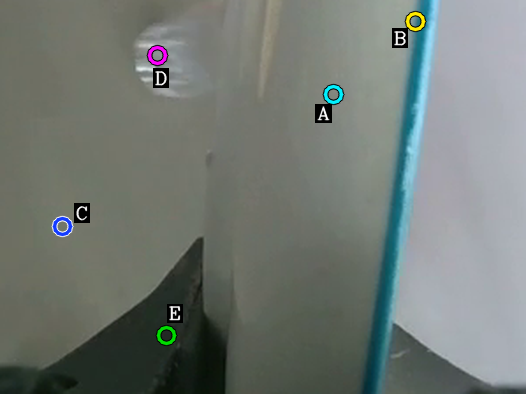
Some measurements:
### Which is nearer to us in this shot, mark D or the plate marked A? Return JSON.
{"estimate": "plate marked A"}

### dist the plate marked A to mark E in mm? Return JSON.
{"estimate_mm": 44}

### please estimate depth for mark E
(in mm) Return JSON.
{"estimate_mm": 92}

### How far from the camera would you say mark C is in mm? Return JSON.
{"estimate_mm": 498}

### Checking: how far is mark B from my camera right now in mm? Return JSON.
{"estimate_mm": 61}

